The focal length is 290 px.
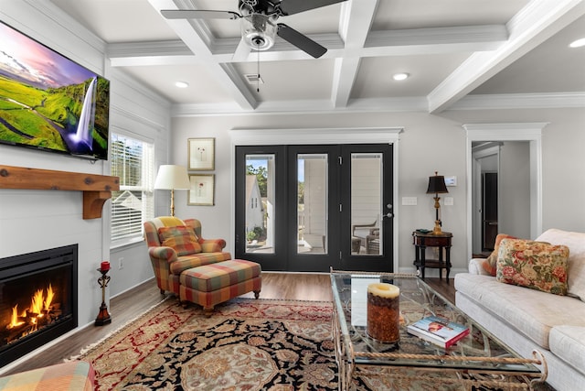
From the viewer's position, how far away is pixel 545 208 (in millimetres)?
3992

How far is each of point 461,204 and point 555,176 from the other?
1279 mm

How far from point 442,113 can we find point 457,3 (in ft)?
7.35

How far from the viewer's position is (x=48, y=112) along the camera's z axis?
209 cm

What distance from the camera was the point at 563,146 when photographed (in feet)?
13.1

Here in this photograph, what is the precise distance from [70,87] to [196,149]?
224 centimetres

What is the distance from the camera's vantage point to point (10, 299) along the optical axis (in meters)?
1.96

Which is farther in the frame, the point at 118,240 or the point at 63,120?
the point at 118,240

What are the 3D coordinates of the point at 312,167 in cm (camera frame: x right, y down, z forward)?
(29, -43, 436)

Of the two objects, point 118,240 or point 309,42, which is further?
point 118,240

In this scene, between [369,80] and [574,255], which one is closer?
[574,255]

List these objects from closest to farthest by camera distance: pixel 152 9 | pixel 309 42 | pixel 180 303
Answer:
1. pixel 309 42
2. pixel 152 9
3. pixel 180 303

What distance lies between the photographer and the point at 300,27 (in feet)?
8.11

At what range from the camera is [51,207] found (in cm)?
222

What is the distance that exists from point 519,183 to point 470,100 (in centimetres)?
224

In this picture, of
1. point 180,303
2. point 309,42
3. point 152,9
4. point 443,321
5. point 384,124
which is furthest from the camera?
point 384,124

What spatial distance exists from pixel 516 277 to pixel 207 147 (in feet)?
13.2

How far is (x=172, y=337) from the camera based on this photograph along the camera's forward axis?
7.57 feet

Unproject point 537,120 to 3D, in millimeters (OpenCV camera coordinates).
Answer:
(3402, -1043, 4043)

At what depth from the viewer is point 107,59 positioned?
2.82 metres

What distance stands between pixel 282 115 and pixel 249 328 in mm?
3037

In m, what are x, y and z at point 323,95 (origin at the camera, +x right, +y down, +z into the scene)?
(0.43, -1.40, 4.08)

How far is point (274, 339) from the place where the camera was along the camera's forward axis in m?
2.29
